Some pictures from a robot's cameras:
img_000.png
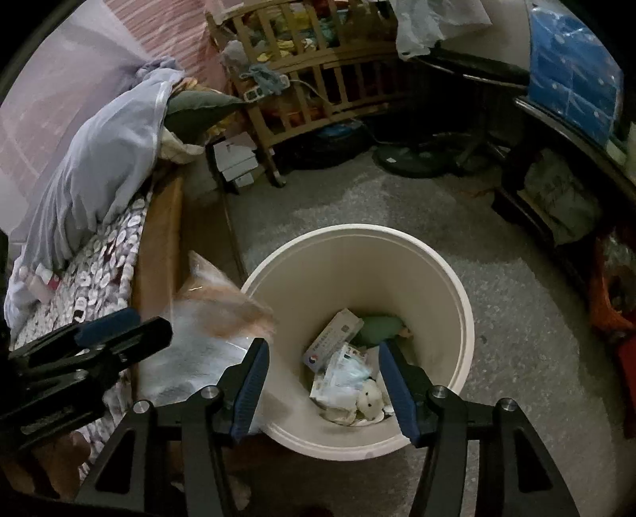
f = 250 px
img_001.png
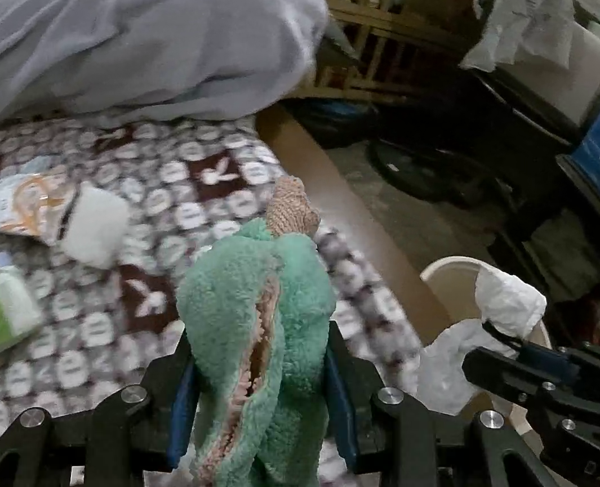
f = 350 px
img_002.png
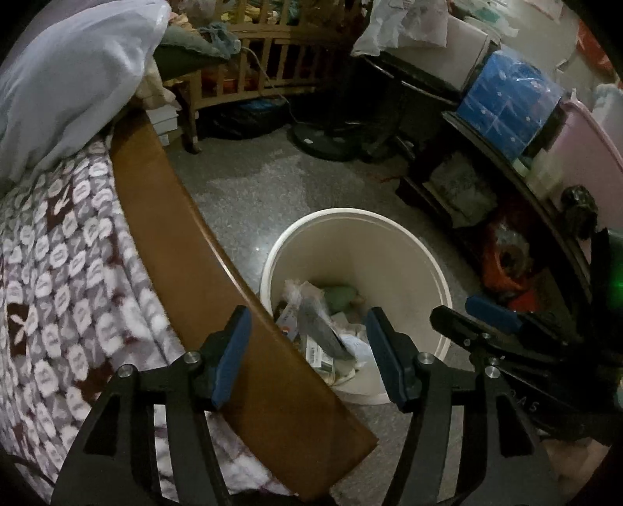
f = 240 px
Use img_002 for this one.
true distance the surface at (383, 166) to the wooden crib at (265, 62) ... 727 mm
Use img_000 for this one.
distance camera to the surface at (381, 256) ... 317 mm
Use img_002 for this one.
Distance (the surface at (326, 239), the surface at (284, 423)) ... 279 mm
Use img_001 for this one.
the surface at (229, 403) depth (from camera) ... 80 mm
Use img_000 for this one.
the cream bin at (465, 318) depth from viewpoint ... 208 mm
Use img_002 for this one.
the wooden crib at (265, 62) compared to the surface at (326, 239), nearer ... the surface at (326, 239)
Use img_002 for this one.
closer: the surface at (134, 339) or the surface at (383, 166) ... the surface at (134, 339)
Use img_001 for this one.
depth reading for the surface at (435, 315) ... 285 mm
